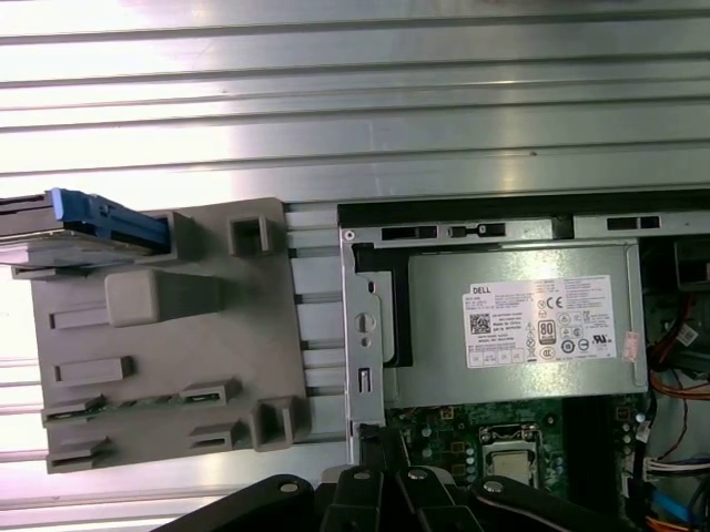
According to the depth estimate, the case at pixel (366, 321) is 21 centimetres from the camera.
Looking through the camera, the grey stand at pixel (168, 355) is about 37 centimetres away.
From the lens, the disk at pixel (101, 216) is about 24 centimetres away.
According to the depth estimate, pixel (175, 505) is 37 centimetres from the camera.
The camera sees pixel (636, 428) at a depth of 35 centimetres.
